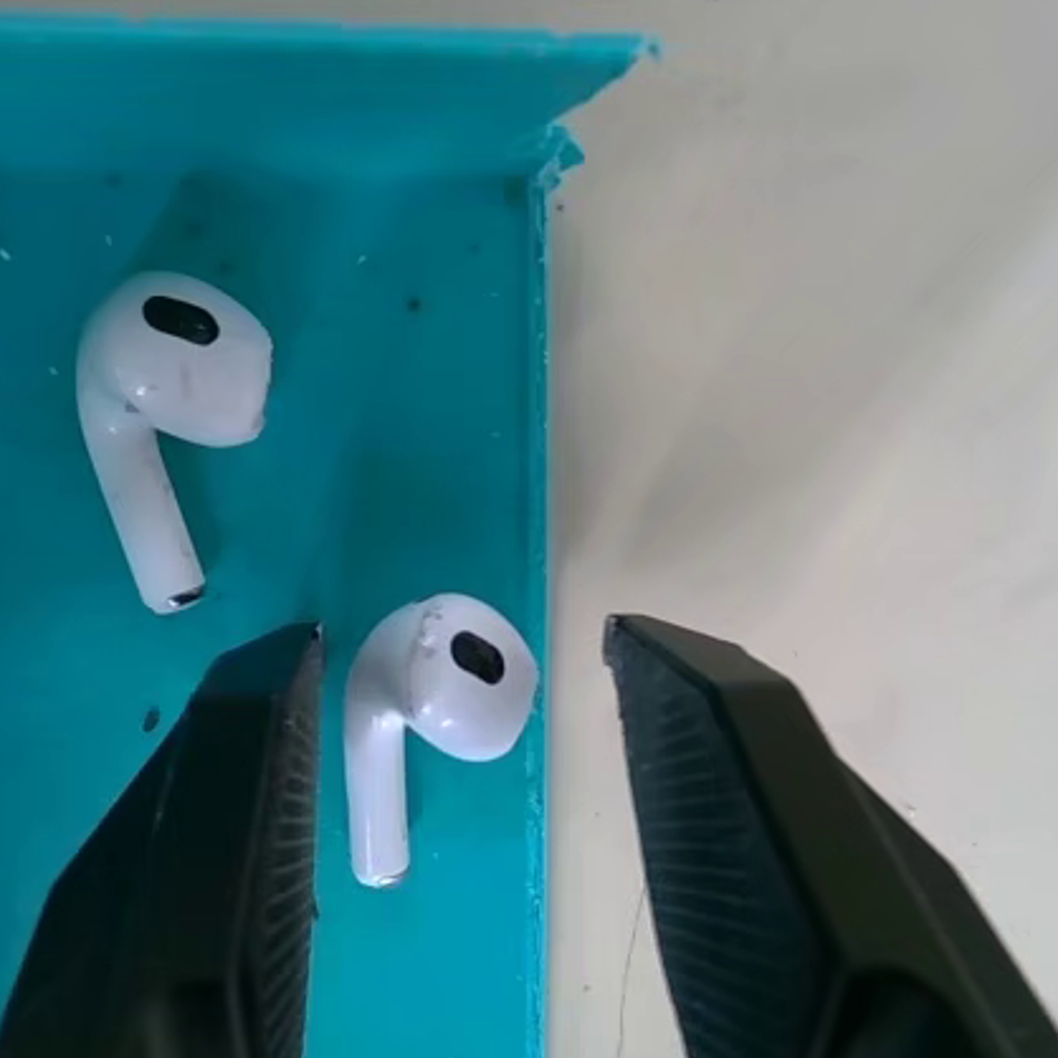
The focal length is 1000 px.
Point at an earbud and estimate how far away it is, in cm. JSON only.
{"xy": [173, 353], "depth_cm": 9.8}
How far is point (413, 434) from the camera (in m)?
0.116
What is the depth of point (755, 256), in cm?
12.0
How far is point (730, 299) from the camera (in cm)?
12.0
